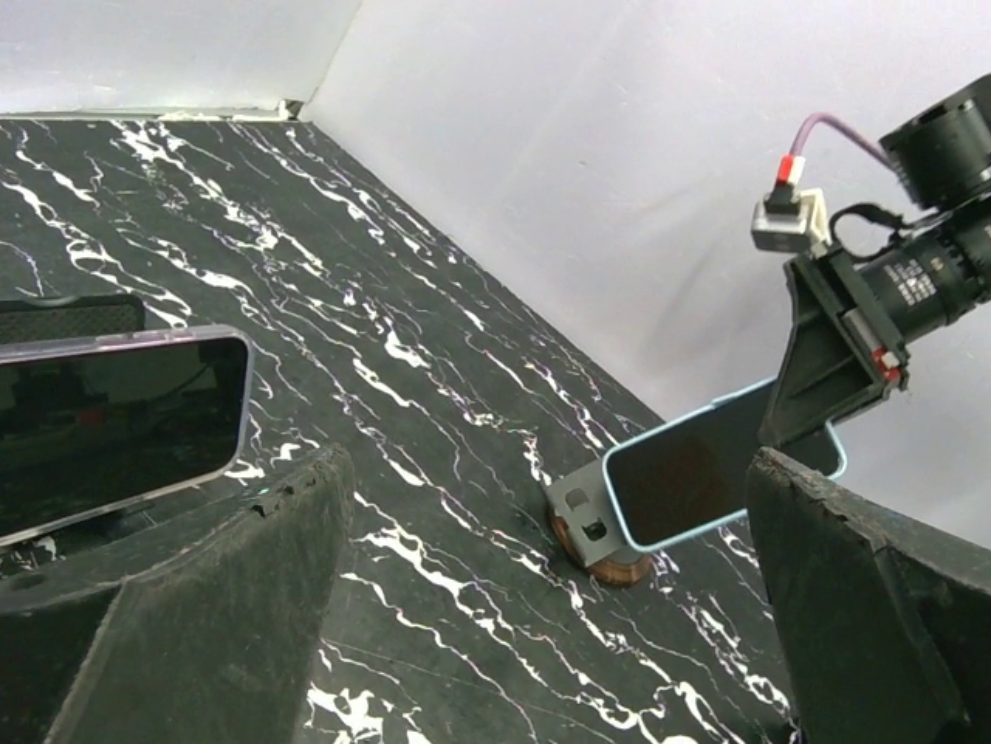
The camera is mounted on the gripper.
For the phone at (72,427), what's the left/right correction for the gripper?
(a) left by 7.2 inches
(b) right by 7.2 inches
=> (a) left by 7.2 inches
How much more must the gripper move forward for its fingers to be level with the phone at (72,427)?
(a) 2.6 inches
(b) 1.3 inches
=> (a) 2.6 inches
